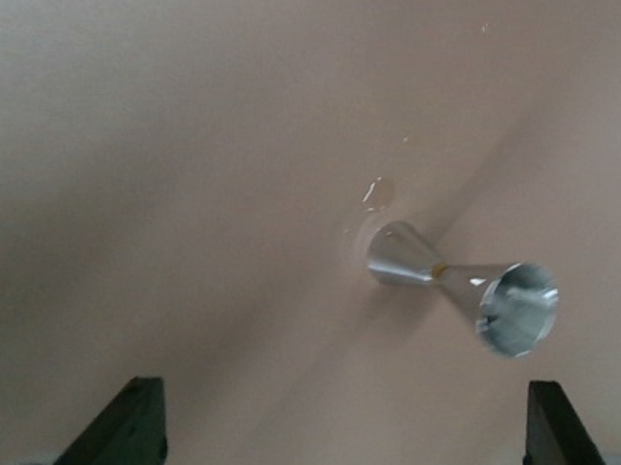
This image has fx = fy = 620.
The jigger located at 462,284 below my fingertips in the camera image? No.
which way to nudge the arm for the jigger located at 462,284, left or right Pretty sure it's right.
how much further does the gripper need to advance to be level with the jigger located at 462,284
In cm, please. Around 16 centimeters forward.
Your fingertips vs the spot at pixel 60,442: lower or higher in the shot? In the shot, the fingertips appear higher than the spot at pixel 60,442.
